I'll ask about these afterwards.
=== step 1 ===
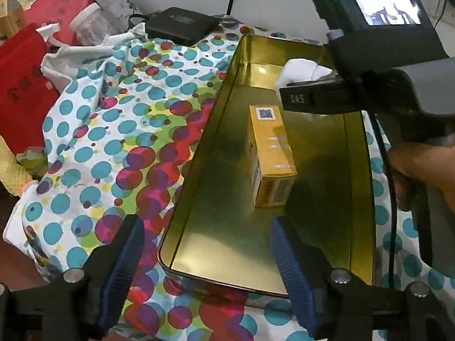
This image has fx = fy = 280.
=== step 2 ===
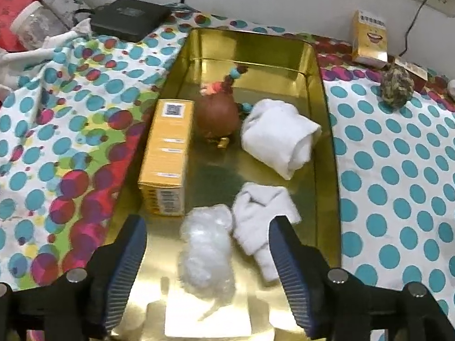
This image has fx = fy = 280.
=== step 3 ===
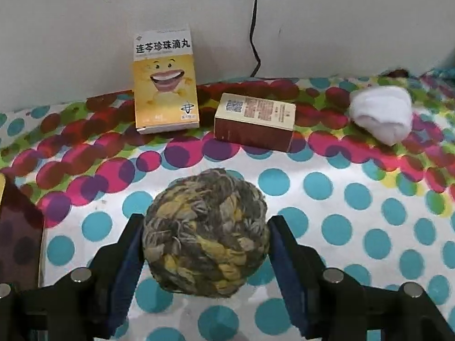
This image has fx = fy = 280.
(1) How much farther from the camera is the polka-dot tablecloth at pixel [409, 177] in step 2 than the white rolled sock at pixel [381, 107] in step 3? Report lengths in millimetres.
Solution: 52 millimeters
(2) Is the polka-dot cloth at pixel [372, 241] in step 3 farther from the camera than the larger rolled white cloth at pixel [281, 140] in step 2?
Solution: no
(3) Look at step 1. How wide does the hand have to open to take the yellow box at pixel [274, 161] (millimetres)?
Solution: 34 millimeters
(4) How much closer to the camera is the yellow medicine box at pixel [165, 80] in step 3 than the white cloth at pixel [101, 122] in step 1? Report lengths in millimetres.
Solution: 125 millimeters
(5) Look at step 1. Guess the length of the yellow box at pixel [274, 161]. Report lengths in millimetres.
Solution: 97 millimeters
